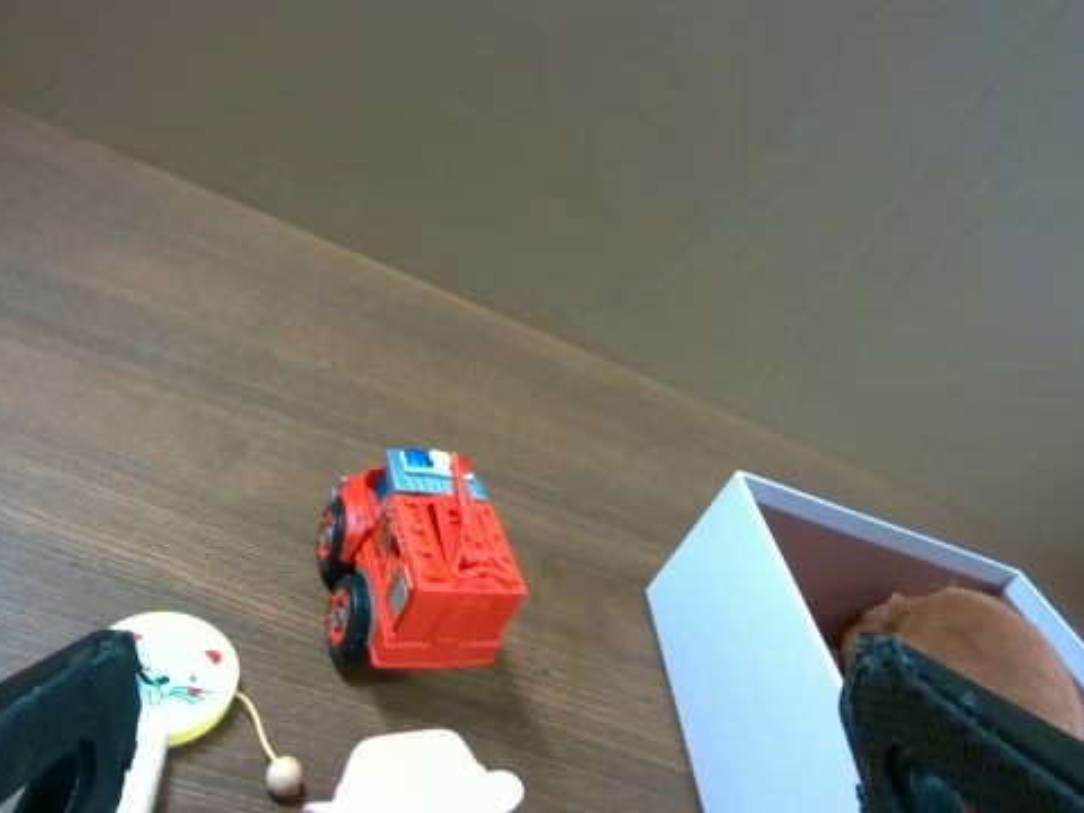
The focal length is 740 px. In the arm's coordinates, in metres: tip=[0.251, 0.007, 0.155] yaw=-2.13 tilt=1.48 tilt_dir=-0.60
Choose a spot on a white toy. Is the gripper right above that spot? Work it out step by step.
White toy: pixel (412, 771)
Going straight down, the gripper lands: below the picture
Gap right in the picture ≈ 0.029 m
Gap up in the picture ≈ 0.065 m
Picture right, in the arm's axes = (cos(yaw), sin(yaw)) = (cos(-2.13), sin(-2.13)) = (-0.531, -0.848)
Picture up, in the arm's axes = (-sin(yaw), cos(yaw)) = (0.848, -0.531)
Move = gap right * picture right + gap up * picture up = 0.029 * (-0.531, -0.848) + 0.065 * (0.848, -0.531) = (0.040, -0.059) m
New position = tip + move = (0.251, 0.007) + (0.040, -0.059) = (0.291, -0.052) m
Distance to move = sqrt(0.040^2 + (-0.059)^2) = 0.071 m
Lined up (within 0.02 m)? 0.071 >= 0.02, so no
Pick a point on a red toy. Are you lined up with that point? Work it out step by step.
Red toy: pixel (416, 556)
Going straight down, the gripper lands: below the picture
Gap right in the picture ≈ 0.015 m
Gap up in the picture ≈ 0.129 m
Picture right, in the arm's axes = (cos(yaw), sin(yaw)) = (cos(-2.13), sin(-2.13)) = (-0.531, -0.848)
Picture up, in the arm's axes = (-sin(yaw), cos(yaw)) = (0.848, -0.531)
Move = gap right * picture right + gap up * picture up = 0.015 * (-0.531, -0.848) + 0.129 * (0.848, -0.531) = (0.101, -0.081) m
New position = tip + move = (0.251, 0.007) + (0.101, -0.081) = (0.352, -0.074) m
Distance to move = sqrt(0.101^2 + (-0.081)^2) = 0.129 m
Lined up (within 0.02 m)? 0.129 >= 0.02, so no
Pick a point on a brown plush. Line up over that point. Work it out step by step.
Brown plush: pixel (958, 624)
Going straight down, the gripper lands: below the picture
Gap right in the picture ≈ 0.287 m
Gap up in the picture ≈ 0.183 m
Picture right, in the arm's axes = (cos(yaw), sin(yaw)) = (cos(-2.13), sin(-2.13)) = (-0.531, -0.848)
Picture up, in the arm's axes = (-sin(yaw), cos(yaw)) = (0.848, -0.531)
Move = gap right * picture right + gap up * picture up = 0.287 * (-0.531, -0.848) + 0.183 * (0.848, -0.531) = (0.003, -0.341) m
New position = tip + move = (0.251, 0.007) + (0.003, -0.341) = (0.254, -0.334) m
Distance to move = sqrt(0.003^2 + (-0.341)^2) = 0.341 m
Lined up before the move (within 0.02 m)? 0.341 >= 0.02, so no
